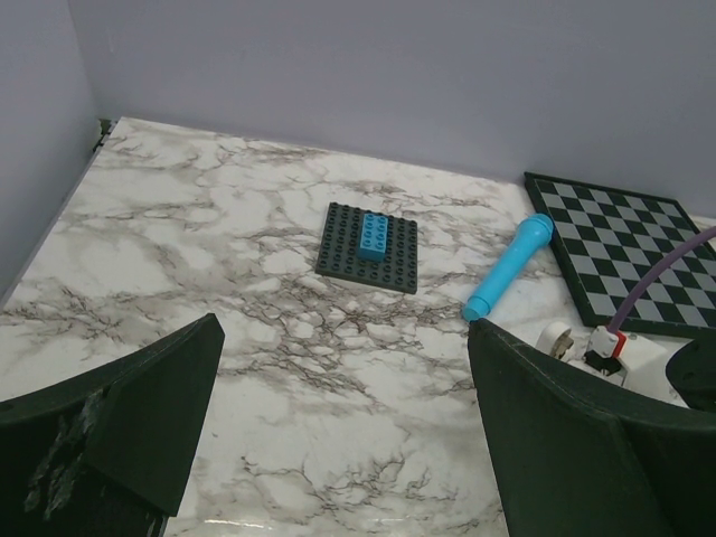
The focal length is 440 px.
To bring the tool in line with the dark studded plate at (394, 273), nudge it right.
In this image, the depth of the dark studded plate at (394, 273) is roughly 0.552 m.
